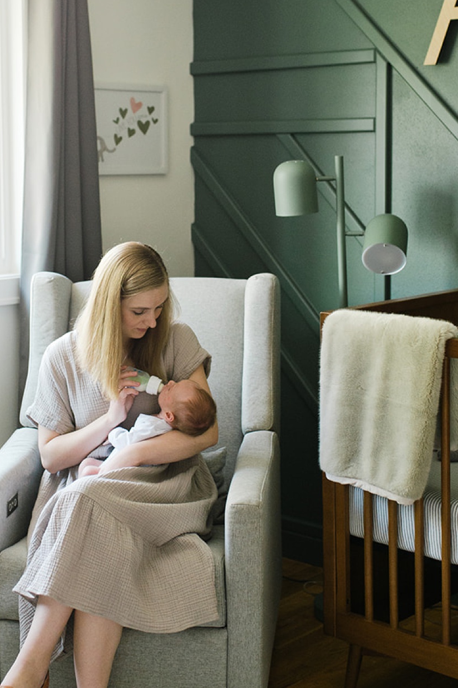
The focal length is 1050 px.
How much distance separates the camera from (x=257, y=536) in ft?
7.69

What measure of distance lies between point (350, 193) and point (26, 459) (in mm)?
1371

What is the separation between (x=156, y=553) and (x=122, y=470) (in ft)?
0.65

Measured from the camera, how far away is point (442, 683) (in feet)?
9.13

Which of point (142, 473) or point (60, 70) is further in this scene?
point (60, 70)

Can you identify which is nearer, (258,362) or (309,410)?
(258,362)

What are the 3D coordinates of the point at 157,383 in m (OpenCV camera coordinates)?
(-0.17, 0.09, 2.51)

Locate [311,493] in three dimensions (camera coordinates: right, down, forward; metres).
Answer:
(0.27, 0.50, 3.60)

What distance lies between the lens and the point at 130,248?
251 centimetres

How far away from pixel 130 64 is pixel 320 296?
102 cm

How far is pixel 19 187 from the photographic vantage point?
10.7ft

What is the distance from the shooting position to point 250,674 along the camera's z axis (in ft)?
7.83

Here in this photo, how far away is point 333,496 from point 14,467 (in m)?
0.78

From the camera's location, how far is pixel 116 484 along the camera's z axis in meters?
2.37

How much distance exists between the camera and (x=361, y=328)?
2.44 metres

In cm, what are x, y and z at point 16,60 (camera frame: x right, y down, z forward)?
(-66, -88, 319)

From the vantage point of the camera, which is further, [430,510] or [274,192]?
[274,192]

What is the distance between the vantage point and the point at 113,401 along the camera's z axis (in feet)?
8.24

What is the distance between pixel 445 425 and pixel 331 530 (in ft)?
1.50

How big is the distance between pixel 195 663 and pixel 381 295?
1.39 m

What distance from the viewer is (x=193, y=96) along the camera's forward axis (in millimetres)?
3727
